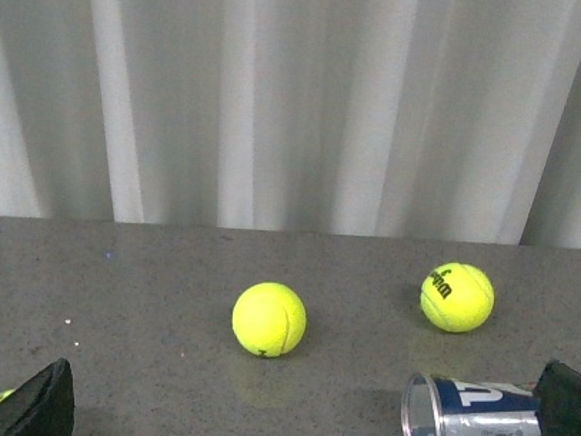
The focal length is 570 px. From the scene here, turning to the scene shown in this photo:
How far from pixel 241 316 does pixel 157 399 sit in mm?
102

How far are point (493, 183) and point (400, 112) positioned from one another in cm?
15.6

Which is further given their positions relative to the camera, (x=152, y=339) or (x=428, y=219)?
(x=428, y=219)

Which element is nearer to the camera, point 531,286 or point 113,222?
point 531,286

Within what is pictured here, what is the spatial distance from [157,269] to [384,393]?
0.292 metres

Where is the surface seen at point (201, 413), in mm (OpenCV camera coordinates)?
(-72, 160, 452)

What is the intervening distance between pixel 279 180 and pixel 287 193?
0.96 inches

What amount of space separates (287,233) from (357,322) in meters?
0.199

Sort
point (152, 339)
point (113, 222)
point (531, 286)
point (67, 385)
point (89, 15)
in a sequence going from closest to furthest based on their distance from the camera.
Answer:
point (67, 385)
point (152, 339)
point (89, 15)
point (531, 286)
point (113, 222)

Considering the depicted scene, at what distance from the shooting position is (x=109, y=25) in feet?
1.992

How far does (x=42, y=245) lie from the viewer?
668 millimetres

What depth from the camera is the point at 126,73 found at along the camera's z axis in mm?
629

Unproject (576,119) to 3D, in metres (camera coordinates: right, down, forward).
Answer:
(0.341, -0.117, 0.718)

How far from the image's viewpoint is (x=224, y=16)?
2.027ft

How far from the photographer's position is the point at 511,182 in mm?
713

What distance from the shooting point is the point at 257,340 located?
0.496 metres

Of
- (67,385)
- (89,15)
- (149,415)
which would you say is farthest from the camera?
(89,15)

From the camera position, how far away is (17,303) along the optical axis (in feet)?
1.835

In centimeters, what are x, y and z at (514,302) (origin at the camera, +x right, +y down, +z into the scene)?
(24.8, 9.4, 64.4)

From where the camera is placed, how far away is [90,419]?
43.4cm

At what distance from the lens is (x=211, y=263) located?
665 mm

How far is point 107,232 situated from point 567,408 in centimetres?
67.7

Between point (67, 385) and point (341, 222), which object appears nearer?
point (67, 385)
